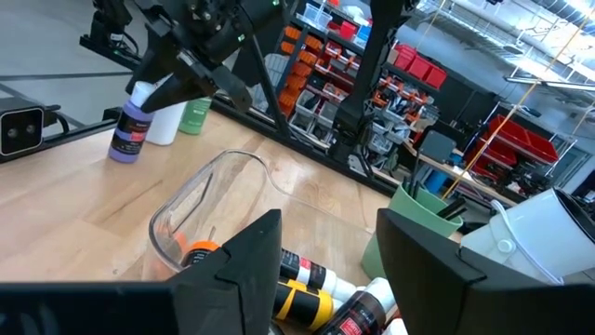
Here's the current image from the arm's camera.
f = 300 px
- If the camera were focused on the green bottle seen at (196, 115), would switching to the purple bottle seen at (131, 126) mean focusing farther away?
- no
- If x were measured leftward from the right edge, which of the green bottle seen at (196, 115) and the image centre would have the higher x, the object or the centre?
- the object
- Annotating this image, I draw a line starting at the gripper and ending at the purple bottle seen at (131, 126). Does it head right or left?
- left
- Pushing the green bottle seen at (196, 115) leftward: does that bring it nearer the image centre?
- no
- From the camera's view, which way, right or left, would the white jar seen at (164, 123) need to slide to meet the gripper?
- right
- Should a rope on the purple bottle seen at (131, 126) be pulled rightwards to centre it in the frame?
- yes
